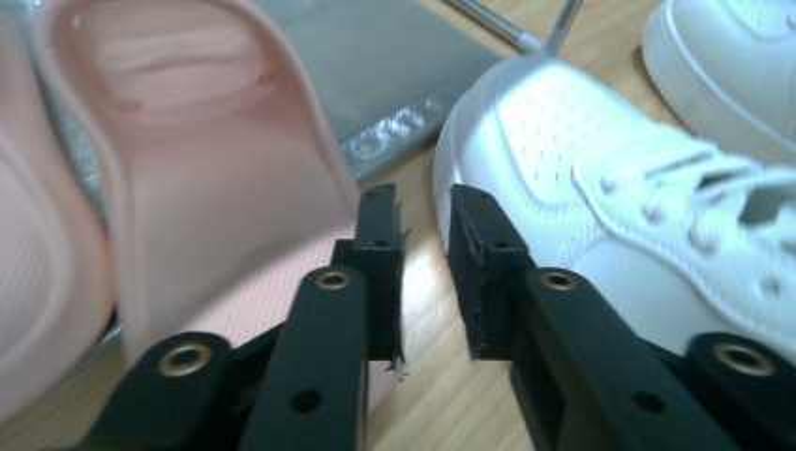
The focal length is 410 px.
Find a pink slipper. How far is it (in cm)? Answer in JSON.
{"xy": [175, 72], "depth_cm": 17.8}
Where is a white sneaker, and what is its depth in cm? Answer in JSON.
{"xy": [656, 213], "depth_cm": 12.1}
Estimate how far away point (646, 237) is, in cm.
12.0
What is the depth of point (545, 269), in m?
0.079
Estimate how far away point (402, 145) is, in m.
0.217
